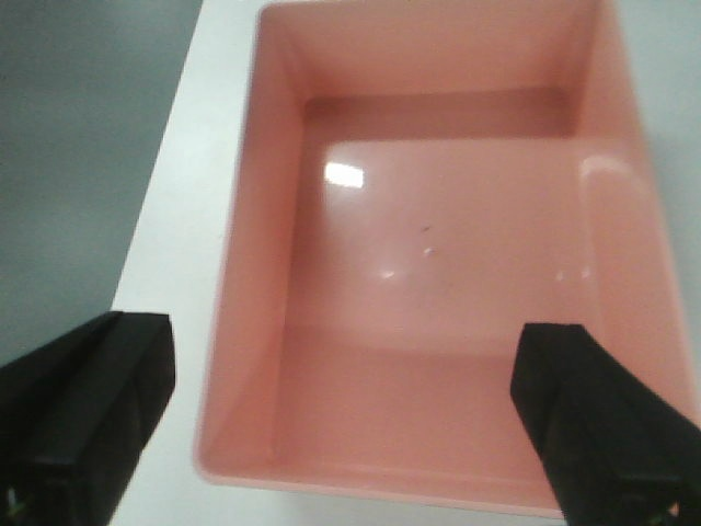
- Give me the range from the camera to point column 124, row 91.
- Point column 124, row 91 sits about 1.605m away.
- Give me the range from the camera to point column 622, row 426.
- Point column 622, row 426 sits about 0.079m away.
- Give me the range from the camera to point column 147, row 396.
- Point column 147, row 396 sits about 0.101m away.
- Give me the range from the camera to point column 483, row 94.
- Point column 483, row 94 sits about 0.408m away.
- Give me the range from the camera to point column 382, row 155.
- Point column 382, row 155 sits about 0.410m away.
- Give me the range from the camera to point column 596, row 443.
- Point column 596, row 443 sits about 0.077m away.
